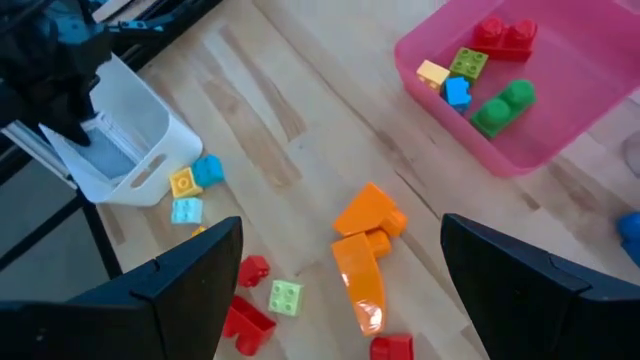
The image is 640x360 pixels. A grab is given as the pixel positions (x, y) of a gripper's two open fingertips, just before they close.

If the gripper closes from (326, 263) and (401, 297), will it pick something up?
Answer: Yes

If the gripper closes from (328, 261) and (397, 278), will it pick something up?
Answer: Yes

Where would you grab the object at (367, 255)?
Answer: [[328, 245], [398, 263]]

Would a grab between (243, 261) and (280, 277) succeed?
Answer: Yes

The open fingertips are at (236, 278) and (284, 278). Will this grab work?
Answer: No

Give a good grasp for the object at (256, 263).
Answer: [[256, 295], [264, 249]]

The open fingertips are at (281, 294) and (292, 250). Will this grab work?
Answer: No

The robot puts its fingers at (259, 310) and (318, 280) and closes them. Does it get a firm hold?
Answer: No

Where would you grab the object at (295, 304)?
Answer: [[267, 292], [311, 301]]

